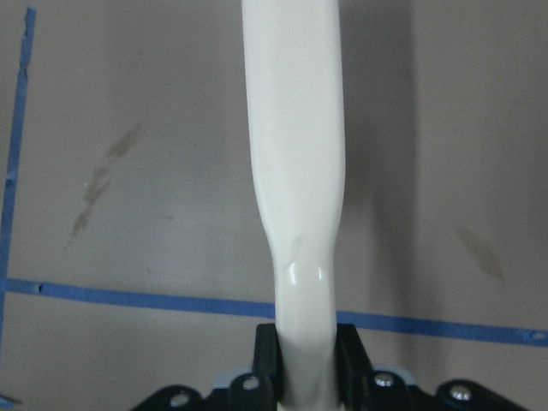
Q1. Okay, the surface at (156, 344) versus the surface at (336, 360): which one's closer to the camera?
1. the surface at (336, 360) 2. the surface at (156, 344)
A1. 1

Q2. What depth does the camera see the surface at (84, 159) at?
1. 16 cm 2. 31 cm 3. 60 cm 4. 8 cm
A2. 2

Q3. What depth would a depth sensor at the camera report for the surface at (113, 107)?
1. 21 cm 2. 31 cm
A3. 2

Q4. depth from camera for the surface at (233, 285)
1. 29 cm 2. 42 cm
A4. 1

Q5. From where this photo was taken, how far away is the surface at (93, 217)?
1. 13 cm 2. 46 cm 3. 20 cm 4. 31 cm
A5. 4

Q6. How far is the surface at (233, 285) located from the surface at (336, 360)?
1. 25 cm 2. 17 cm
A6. 2

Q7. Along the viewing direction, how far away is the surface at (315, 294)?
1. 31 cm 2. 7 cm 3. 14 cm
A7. 3

